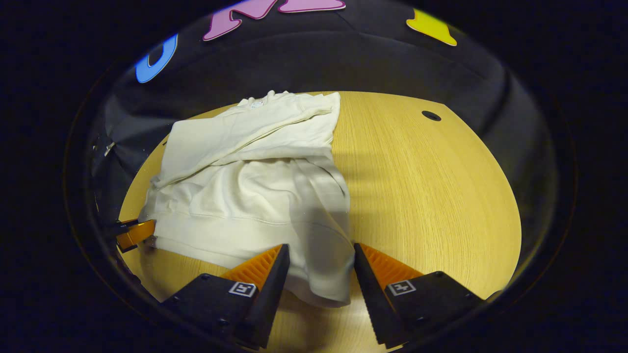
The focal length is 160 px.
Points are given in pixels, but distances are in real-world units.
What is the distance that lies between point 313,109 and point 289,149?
5.67 inches

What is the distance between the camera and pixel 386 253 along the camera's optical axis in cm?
13.8

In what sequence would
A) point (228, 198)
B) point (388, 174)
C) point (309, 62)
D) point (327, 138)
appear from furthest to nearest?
1. point (309, 62)
2. point (327, 138)
3. point (388, 174)
4. point (228, 198)

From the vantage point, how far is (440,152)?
0.215 meters

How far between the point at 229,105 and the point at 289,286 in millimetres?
613

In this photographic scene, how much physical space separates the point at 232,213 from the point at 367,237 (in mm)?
158

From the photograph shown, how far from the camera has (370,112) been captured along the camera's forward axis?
310mm

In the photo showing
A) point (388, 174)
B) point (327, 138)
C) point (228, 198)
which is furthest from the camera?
point (327, 138)

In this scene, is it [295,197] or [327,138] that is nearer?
[295,197]

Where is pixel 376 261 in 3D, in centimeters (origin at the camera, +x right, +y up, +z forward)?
(4.9, -7.3, 10.4)

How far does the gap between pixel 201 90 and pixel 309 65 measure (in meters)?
0.379

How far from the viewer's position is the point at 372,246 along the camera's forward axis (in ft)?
0.476

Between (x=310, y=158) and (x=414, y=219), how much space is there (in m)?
0.158

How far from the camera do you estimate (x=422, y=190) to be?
0.176 m

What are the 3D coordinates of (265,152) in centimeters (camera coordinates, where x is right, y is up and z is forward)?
(-7.0, 4.6, 21.2)

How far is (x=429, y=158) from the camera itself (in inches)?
8.25

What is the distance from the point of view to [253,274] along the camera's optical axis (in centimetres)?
8.8

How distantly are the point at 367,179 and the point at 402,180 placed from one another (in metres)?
0.051

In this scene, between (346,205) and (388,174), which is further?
(388,174)

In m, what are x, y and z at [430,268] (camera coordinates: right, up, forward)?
(0.129, -0.112, 0.112)

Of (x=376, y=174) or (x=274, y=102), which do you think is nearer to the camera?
(x=376, y=174)

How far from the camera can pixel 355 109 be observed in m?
0.325

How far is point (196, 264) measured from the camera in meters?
0.135
